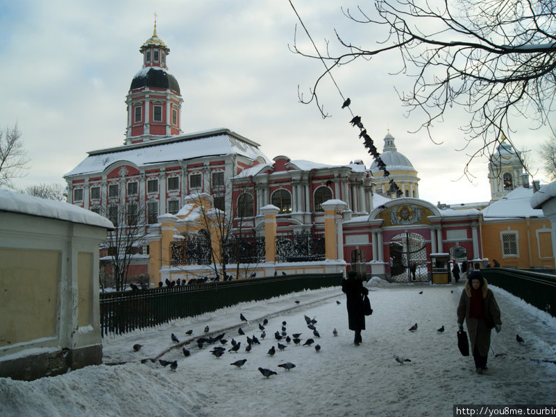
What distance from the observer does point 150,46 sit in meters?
60.5

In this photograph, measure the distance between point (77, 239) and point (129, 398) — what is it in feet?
7.45

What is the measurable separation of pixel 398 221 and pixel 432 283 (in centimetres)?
466

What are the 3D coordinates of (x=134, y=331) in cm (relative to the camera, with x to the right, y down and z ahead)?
(-306, 261, 1031)

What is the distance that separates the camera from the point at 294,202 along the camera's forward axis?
41091 mm

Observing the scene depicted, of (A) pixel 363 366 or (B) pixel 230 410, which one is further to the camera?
(A) pixel 363 366

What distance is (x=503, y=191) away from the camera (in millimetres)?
68022

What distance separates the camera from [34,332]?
5.81 m

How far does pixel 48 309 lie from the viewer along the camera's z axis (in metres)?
6.08

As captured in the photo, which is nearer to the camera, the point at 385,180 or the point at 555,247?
the point at 555,247

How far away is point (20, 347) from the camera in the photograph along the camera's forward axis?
555 centimetres

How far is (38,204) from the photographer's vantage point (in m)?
5.77

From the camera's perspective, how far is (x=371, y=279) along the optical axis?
2762cm

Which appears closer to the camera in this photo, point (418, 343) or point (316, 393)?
point (316, 393)

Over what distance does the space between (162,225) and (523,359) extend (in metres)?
20.2

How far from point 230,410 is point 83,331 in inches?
93.0

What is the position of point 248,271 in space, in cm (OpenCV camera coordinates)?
(-144, 305, 2350)

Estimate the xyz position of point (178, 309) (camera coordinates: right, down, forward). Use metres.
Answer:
(-2.46, 2.52, 12.05)

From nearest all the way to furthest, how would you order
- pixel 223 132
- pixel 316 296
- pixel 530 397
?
pixel 530 397, pixel 316 296, pixel 223 132

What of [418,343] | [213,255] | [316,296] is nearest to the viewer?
[418,343]

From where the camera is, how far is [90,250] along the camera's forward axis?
6899 millimetres

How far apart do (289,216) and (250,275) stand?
1706 centimetres

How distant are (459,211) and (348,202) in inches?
446
